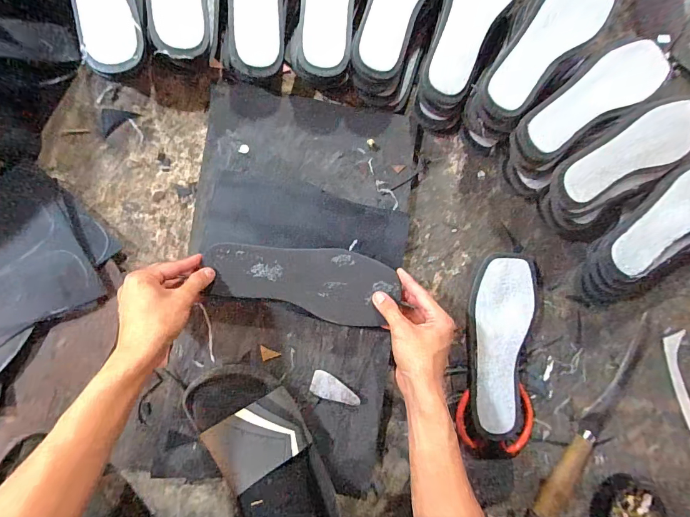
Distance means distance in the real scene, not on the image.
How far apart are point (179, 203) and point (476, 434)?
1.690 ft

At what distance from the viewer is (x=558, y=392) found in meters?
0.567

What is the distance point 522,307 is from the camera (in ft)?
1.736

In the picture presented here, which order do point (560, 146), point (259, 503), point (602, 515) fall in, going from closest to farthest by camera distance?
point (259, 503) → point (560, 146) → point (602, 515)

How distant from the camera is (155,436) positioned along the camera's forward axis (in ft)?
1.516

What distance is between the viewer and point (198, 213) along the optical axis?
47.0 centimetres

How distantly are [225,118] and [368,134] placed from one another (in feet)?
0.649

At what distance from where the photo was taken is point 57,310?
16.99 inches

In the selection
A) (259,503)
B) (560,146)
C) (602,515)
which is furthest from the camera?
(602,515)

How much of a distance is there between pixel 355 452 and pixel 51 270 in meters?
0.447

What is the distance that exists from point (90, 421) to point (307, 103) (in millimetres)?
431

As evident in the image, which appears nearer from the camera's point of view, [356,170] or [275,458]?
[275,458]

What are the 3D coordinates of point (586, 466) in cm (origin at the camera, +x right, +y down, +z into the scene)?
(35.6, 30.5, 57.2)

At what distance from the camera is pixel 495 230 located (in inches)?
21.96

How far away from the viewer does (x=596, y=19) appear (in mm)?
474

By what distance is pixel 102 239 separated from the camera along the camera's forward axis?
1.473 ft

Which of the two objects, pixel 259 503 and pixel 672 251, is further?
pixel 672 251

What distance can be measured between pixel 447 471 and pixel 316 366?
19.7 cm

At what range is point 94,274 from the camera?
0.443 m

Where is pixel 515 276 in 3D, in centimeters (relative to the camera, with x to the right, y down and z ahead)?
(24.3, 2.4, 53.2)

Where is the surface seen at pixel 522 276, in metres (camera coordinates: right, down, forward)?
(0.252, 0.023, 0.532)

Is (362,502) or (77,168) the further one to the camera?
(362,502)

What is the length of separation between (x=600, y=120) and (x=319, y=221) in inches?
15.72
